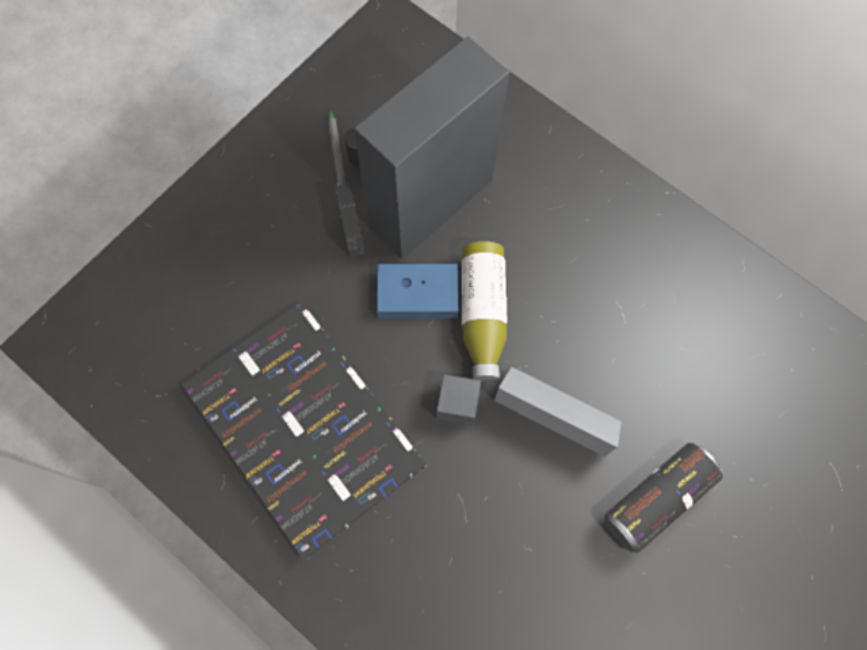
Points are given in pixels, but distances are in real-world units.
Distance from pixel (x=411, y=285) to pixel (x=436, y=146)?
about 20.4 centimetres
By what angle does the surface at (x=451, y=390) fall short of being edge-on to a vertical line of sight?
about 90 degrees
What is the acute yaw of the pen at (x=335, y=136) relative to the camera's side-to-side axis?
about 80 degrees
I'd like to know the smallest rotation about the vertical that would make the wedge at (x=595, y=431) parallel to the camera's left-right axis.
about 27 degrees
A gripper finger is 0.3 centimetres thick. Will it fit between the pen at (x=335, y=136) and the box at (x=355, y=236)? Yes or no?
yes
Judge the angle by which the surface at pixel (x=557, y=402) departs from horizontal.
about 54 degrees
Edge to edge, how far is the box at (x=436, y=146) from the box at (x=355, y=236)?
about 1.3 centimetres
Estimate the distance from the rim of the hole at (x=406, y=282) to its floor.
about 0.8 centimetres
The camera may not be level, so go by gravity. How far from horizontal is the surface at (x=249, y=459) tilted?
about 0 degrees
